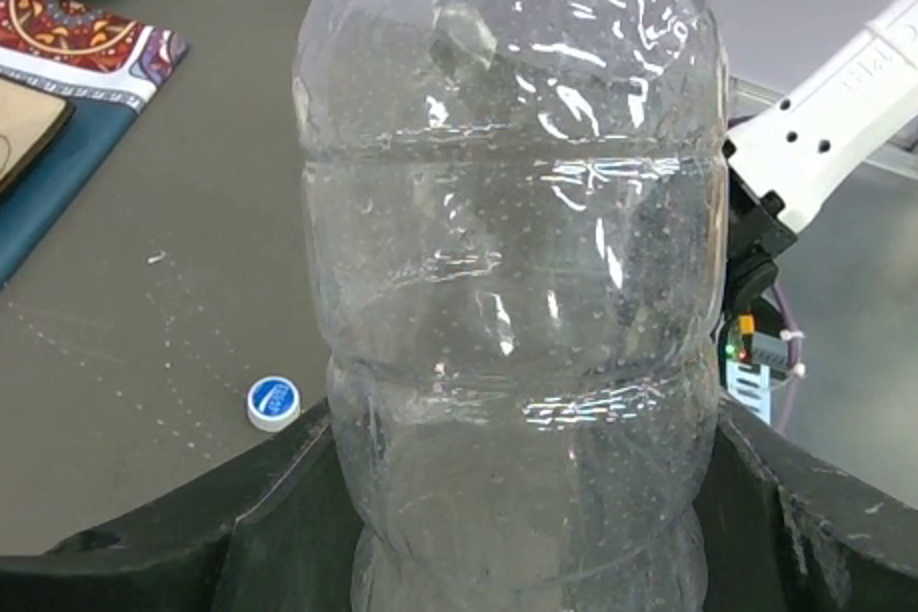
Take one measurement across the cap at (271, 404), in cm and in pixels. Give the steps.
Real size ~ 3.0 cm
Endpoints: (247, 404), (299, 404)
Size in pixels = 299 - 247 = 52 px
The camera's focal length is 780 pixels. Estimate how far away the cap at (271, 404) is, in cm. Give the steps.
Distance = focal length * real size / size in pixels = 780 * 3.0 / 52 = 45.0 cm
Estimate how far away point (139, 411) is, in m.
0.458
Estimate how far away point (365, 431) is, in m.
0.097
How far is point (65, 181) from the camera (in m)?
0.522
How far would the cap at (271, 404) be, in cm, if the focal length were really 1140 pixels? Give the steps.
Distance = focal length * real size / size in pixels = 1140 * 3.0 / 52 = 65.8 cm
